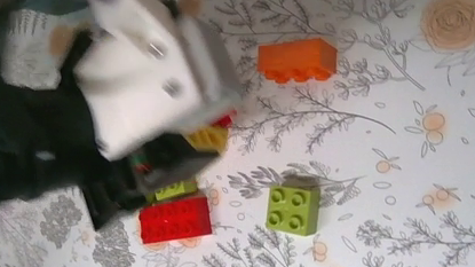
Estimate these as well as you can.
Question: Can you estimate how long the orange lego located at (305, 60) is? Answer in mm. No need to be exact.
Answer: 55

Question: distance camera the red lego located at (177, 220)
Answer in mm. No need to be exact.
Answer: 373

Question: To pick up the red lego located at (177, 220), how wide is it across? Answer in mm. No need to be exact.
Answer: 30

